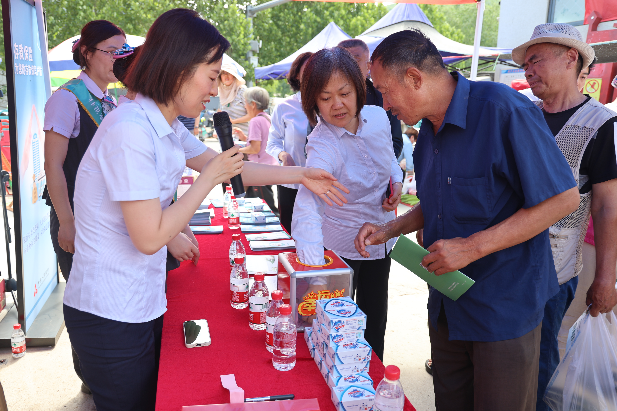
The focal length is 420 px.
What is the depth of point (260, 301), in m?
1.55
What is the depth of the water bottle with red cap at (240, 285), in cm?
171.7
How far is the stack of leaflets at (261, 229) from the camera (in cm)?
286.3
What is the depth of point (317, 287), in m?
1.46
